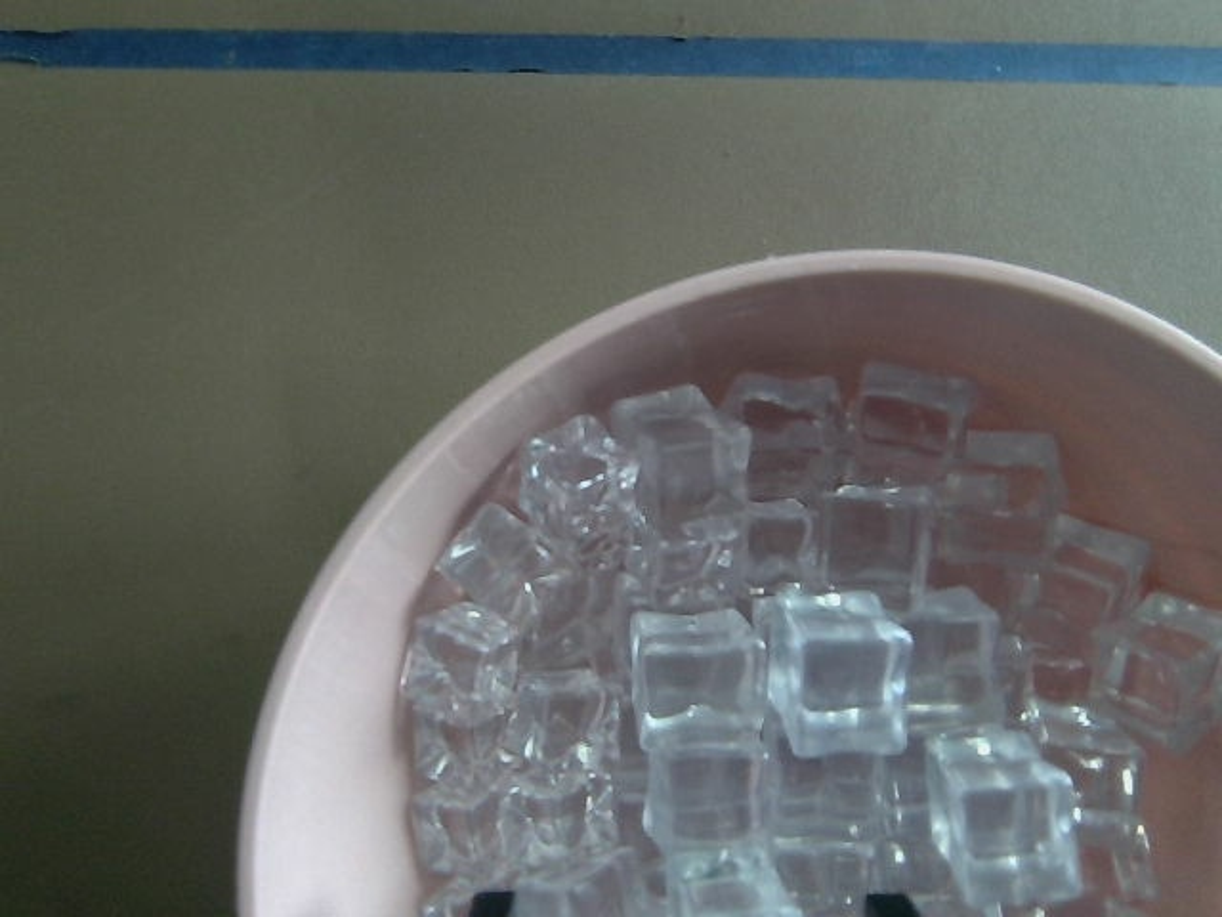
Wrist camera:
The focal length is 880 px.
To fit around the ice located at [837, 658], the fingers should spread 2.7 cm.
In camera coordinates, the ice located at [837, 658] has a depth of 17.6 cm.
